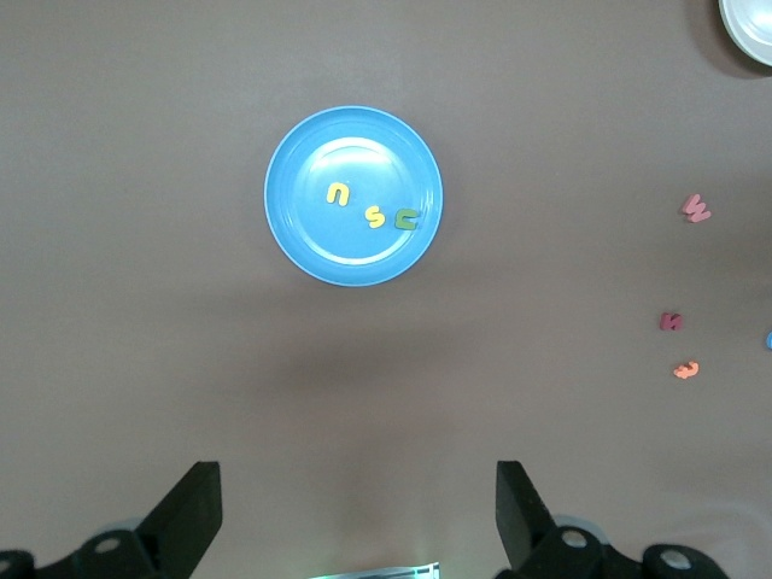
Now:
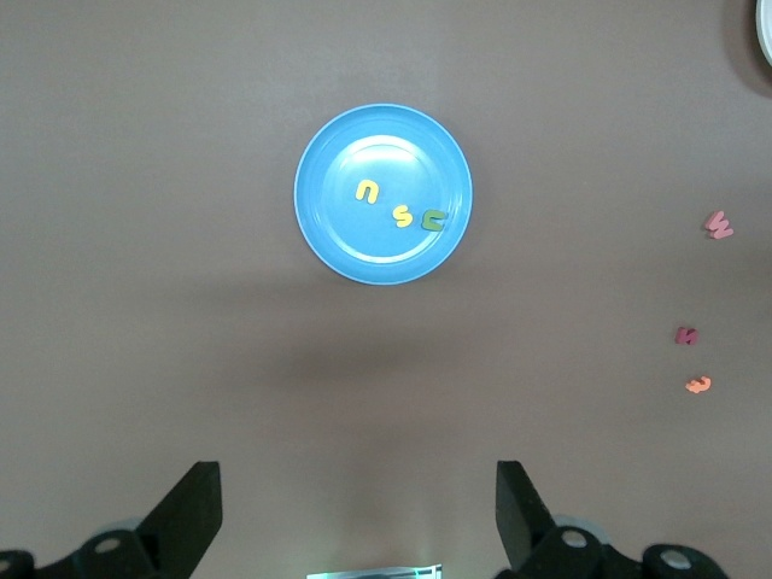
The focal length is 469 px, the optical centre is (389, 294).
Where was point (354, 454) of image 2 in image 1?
[342, 456]
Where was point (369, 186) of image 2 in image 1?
[339, 188]
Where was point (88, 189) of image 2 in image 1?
[62, 207]
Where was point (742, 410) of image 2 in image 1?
[732, 393]
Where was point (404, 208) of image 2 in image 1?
[376, 208]
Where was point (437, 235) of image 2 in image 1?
[411, 234]
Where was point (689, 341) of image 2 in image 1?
[674, 327]
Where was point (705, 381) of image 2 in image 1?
[692, 366]
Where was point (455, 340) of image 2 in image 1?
[436, 338]
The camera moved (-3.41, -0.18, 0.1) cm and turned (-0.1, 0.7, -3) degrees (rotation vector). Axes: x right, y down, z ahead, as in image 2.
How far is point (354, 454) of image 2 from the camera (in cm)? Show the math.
Same point in image 1: (342, 456)
Lens distortion: small
With the camera's turn undone = (342, 456) rotated by (0.1, -0.7, 3) degrees = (328, 452)
Parallax in x = 328 - 354 = -26 px
Pixels from centre = 328 - 389 = -61 px
Depth = (focal length · move right - pixels from centre · move ahead) / parallax = (469 · (-3.41) - (-61) · 0.1) / (-26) = (-1599.29 - (-6.1)) / (-26) = -1593.19 / (-26) = 61.3 cm
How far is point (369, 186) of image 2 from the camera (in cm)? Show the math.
Same point in image 1: (339, 188)
Lens distortion: small
With the camera's turn undone = (339, 188) rotated by (0.1, -0.7, 3) degrees = (339, 184)
Parallax in x = 339 - 369 = -30 px
Pixels from centre = 339 - 389 = -50 px
Depth = (focal length · move right - pixels from centre · move ahead) / parallax = (469 · (-3.41) - (-50) · 0.1) / (-30) = (-1599.29 - (-5)) / (-30) = -1594.29 / (-30) = 53.1 cm
